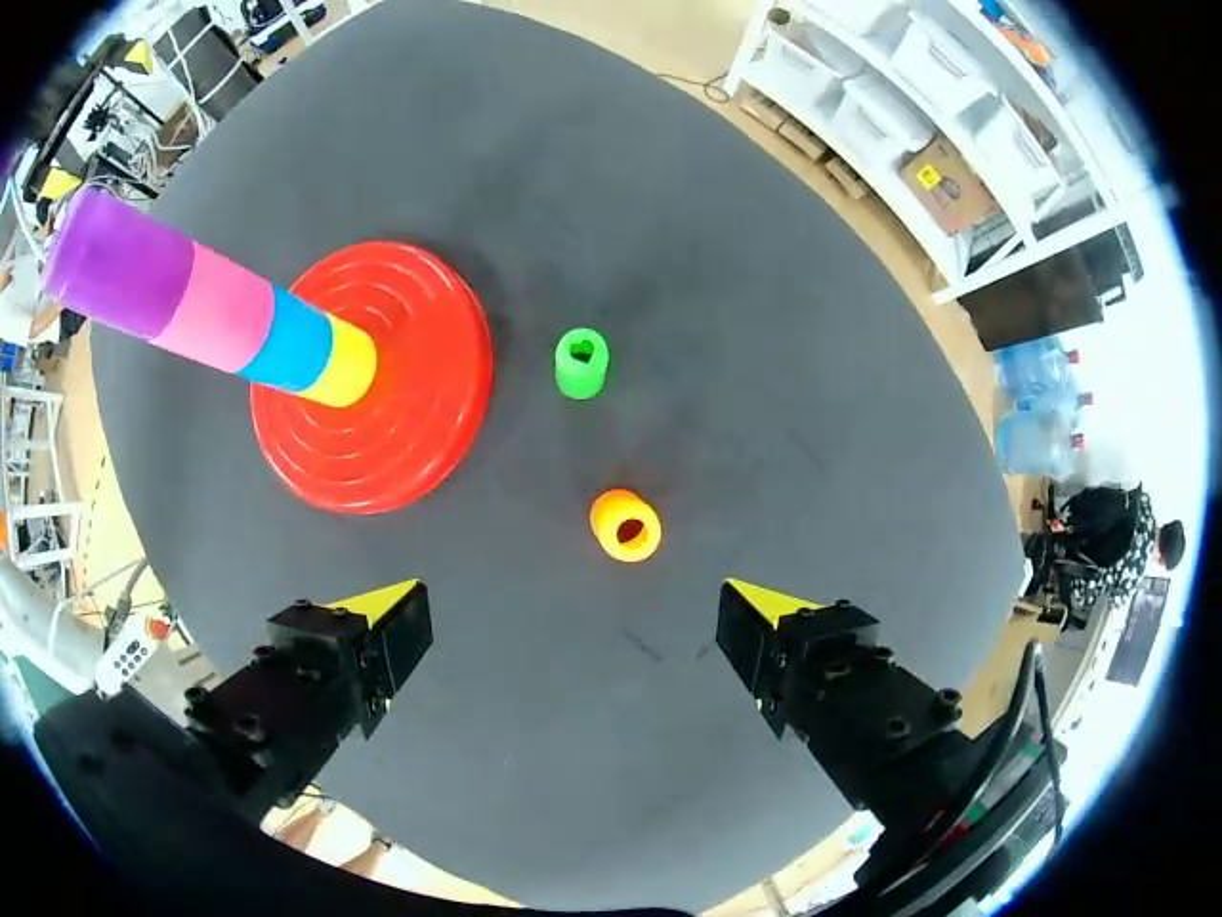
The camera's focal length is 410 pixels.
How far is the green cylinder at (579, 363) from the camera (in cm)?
18.2
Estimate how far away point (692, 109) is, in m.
0.238
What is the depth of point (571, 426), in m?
0.230
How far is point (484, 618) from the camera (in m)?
0.225
